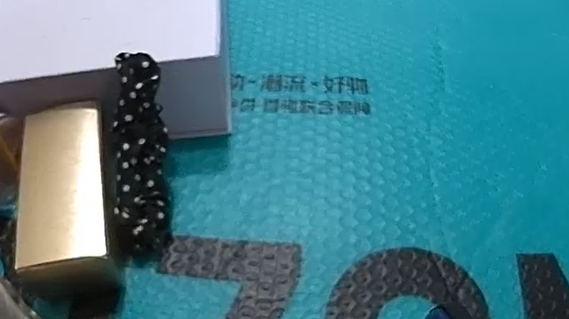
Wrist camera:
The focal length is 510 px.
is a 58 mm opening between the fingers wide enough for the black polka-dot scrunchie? yes
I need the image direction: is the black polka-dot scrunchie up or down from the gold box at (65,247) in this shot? up
